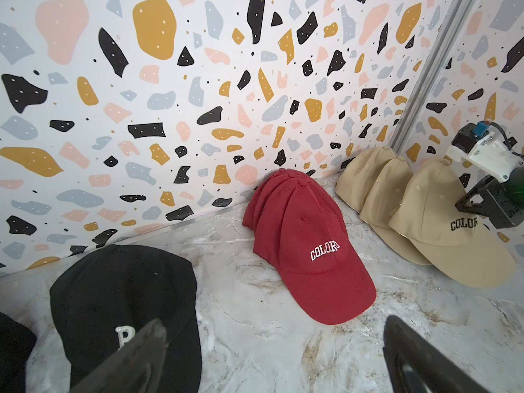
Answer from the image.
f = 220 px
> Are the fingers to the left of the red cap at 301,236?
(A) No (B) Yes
B
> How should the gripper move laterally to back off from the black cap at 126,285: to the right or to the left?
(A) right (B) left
A
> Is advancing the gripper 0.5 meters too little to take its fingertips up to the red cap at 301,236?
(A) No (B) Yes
A
